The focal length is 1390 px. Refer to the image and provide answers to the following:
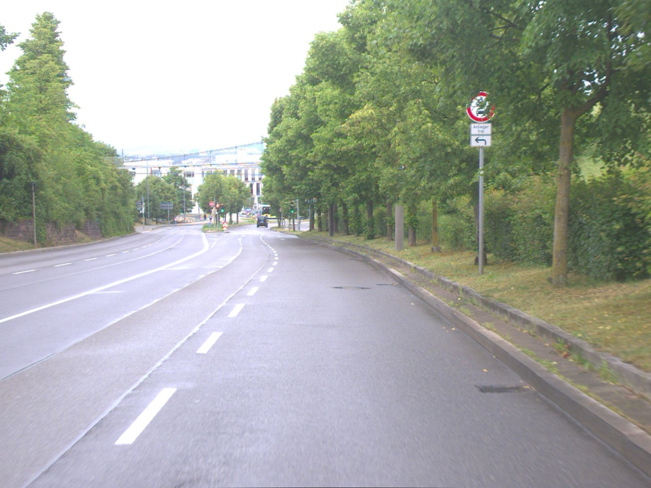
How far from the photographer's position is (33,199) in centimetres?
6123

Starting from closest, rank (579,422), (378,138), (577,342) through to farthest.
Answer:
(579,422), (577,342), (378,138)

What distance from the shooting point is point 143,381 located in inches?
494

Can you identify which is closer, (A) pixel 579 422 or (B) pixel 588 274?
(A) pixel 579 422

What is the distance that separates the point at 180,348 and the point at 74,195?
5463 cm

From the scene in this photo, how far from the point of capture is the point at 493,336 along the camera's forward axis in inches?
657

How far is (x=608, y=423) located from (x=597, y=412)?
41 cm

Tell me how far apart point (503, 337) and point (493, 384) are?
10.00 ft

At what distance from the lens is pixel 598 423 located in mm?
10173

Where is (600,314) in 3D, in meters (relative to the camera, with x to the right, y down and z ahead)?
(3.14, 0.80, 15.93)

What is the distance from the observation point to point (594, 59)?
18.1 metres

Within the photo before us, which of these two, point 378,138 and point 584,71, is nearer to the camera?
point 584,71

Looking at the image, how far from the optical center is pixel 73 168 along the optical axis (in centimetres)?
7071

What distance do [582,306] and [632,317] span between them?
10.4ft

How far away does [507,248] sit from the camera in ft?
106

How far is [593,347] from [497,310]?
713cm

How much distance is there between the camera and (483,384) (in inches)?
503

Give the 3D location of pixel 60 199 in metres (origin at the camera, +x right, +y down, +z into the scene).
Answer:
(-11.93, -1.98, 62.75)

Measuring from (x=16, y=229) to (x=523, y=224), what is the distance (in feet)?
117

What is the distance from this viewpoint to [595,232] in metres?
21.5

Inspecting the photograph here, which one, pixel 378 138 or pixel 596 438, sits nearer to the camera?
pixel 596 438

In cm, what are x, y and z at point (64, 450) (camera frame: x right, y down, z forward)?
(-169, 133, 902)

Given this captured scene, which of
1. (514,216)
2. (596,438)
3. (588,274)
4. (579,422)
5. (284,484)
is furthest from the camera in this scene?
(514,216)
